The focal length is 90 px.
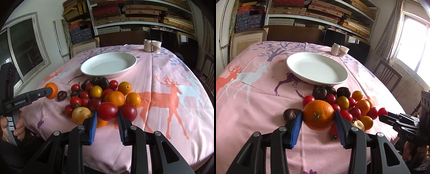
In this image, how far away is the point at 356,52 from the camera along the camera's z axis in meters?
1.503

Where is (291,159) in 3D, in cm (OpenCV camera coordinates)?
(-5.0, 12.0, 10.5)

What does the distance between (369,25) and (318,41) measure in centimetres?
125.1

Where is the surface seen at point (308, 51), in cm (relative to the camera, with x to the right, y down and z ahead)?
(-10.0, -24.3, 57.8)

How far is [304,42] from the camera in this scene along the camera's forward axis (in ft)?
4.004

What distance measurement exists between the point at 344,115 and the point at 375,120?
0.145 metres

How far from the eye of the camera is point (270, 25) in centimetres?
90.0

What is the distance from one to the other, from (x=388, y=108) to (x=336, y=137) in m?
0.314

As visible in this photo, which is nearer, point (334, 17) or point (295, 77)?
point (295, 77)

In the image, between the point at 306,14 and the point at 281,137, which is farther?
the point at 306,14

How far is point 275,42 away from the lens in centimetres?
58.0

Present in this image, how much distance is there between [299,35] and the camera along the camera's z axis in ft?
3.761

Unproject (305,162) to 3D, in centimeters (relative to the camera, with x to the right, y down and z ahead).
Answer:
(-2.8, 12.5, 10.6)

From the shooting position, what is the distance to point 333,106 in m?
0.215

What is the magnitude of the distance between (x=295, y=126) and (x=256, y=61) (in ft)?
1.296

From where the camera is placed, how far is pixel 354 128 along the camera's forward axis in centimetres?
7.3

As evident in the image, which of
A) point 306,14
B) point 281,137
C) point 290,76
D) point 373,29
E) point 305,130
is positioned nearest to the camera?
point 281,137

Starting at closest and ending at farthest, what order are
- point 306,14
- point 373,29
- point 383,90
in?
point 383,90, point 306,14, point 373,29

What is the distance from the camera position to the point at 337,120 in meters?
0.099

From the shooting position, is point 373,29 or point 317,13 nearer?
point 317,13

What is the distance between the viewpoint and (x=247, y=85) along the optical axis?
0.204m

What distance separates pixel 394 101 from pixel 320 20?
1393 mm

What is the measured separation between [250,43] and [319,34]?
107.5 centimetres
